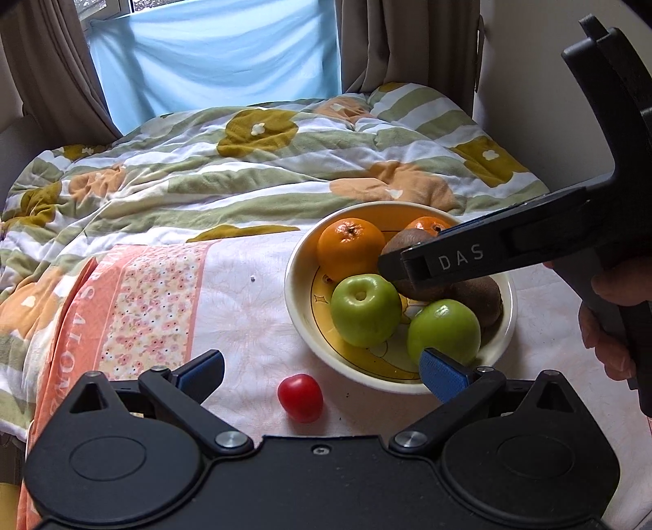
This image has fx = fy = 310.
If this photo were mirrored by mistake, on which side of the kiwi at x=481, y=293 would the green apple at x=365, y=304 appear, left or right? Right
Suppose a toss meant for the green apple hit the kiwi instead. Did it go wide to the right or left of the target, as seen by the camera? Right
